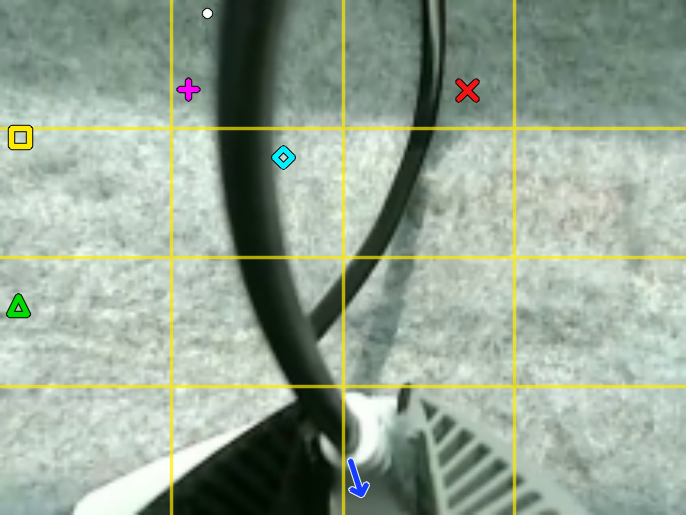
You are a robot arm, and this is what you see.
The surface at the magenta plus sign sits 0.183 m from the camera.
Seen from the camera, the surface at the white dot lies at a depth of 0.188 m.
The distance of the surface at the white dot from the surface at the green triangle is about 0.076 m.
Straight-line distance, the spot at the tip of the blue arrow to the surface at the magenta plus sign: 0.101 m.
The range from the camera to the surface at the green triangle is 0.164 m.
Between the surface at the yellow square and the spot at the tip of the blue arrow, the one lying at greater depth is the surface at the yellow square.
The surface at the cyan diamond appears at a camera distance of 0.182 m.
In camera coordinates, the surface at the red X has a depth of 0.194 m.
